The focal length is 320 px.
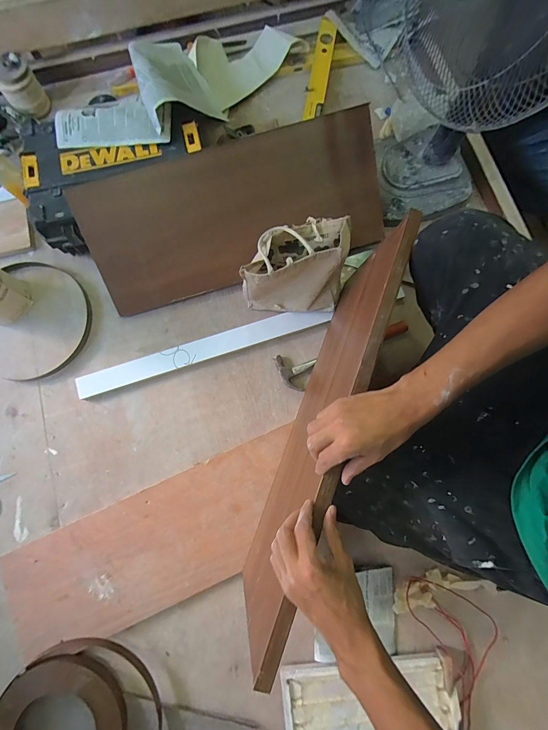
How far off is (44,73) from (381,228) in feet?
3.555

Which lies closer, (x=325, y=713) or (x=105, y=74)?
(x=325, y=713)

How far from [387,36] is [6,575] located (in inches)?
66.31

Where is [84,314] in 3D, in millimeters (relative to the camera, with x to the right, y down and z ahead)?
(-484, -129, 801)

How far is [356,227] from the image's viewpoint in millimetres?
824

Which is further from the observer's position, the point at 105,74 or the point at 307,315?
the point at 105,74

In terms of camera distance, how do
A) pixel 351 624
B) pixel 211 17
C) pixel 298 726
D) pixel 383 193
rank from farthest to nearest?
pixel 211 17
pixel 383 193
pixel 298 726
pixel 351 624

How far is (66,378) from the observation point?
768 millimetres

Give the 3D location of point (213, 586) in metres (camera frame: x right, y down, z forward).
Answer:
(-0.127, 0.466, 0.658)

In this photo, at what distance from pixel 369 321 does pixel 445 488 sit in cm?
30.5

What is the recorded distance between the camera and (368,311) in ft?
1.996

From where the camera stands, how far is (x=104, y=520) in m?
0.683

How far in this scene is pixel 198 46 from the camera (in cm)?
91.9

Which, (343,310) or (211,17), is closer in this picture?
(343,310)

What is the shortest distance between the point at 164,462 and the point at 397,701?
0.569 meters

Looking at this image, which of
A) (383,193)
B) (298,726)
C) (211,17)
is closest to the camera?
(298,726)

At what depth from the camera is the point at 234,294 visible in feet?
2.628

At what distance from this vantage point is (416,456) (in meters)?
0.505

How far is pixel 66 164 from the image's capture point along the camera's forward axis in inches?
29.90

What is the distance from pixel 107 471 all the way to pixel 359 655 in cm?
61.4

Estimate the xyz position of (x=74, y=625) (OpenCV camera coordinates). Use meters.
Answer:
(-0.411, 0.536, 0.636)

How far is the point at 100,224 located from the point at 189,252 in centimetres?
18.7

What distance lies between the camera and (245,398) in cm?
75.3
